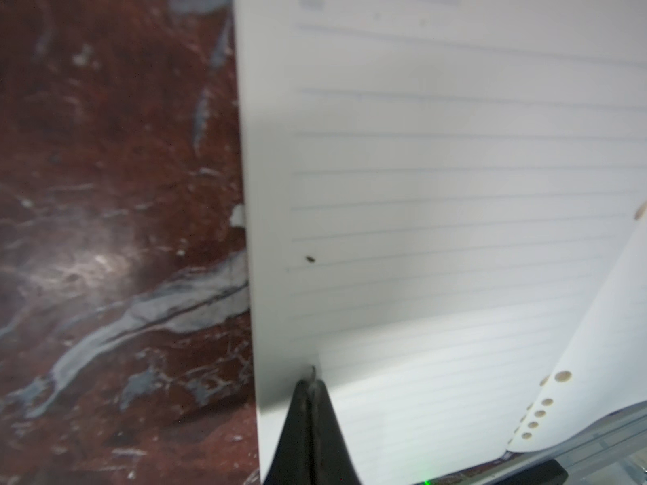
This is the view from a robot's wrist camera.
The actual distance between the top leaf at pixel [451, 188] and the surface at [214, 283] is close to 7.0cm.
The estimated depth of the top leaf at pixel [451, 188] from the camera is 7.9cm.
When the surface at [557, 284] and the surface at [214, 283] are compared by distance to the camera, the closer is the surface at [214, 283].
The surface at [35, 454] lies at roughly 7.4cm from the camera.
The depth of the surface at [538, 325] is 12.2cm.
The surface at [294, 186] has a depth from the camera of 6.5cm.
